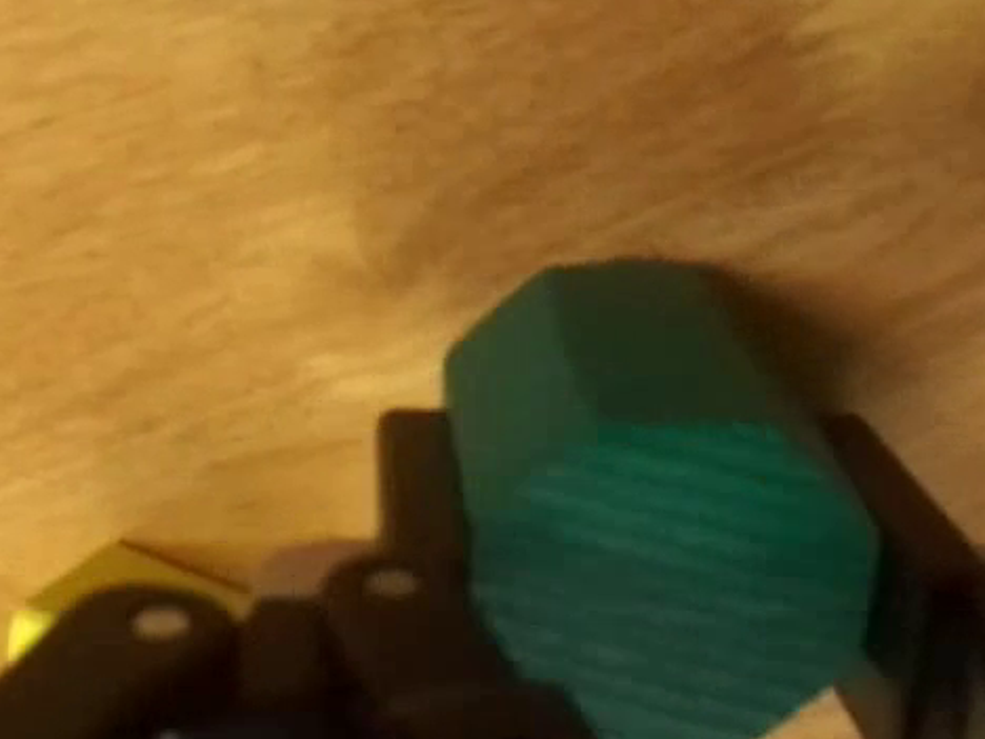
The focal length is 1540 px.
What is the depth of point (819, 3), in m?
0.16
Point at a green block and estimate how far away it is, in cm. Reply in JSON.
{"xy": [670, 527], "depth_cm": 14.0}
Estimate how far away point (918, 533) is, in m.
0.14
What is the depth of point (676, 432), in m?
0.14
